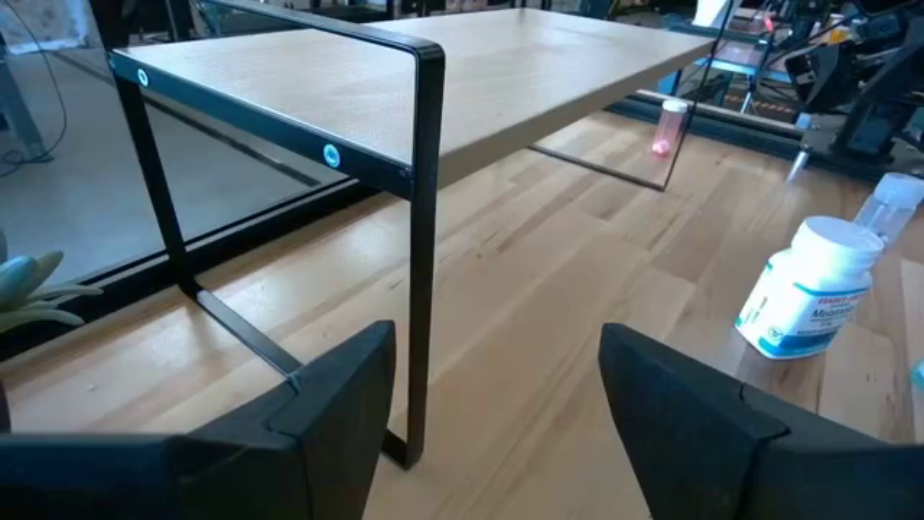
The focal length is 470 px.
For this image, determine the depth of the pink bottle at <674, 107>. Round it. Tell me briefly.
I'd say 0.56 m.
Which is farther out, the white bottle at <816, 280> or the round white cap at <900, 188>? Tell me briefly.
The white bottle is further.
